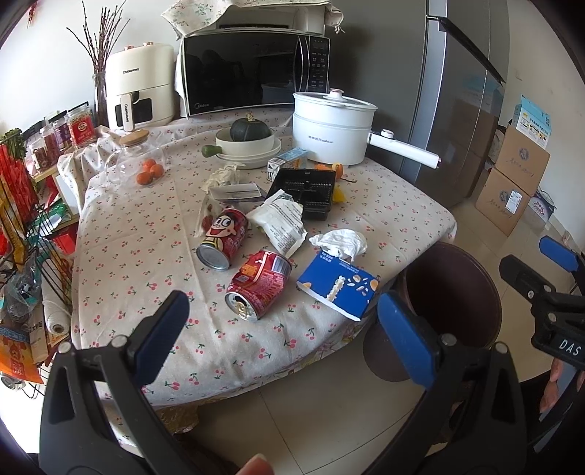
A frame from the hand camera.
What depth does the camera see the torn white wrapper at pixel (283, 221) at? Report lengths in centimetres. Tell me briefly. Roughly 33.5 centimetres from the viewpoint.
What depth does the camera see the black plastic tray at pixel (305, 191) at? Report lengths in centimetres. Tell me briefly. Roughly 39.4 centimetres from the viewpoint.
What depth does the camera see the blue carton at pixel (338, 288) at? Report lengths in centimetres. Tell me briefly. Roughly 26.0 centimetres from the viewpoint.
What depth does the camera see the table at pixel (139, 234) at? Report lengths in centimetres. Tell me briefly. Roughly 35.3 centimetres from the viewpoint.
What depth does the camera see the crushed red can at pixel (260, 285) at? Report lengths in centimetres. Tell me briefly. Roughly 26.1 centimetres from the viewpoint.
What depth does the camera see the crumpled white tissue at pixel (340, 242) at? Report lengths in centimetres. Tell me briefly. Roughly 29.7 centimetres from the viewpoint.
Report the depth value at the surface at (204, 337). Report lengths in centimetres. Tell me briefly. About 23.1 centimetres.
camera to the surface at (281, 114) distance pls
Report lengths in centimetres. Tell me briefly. The camera is 68.3 centimetres from the surface at (281, 114).
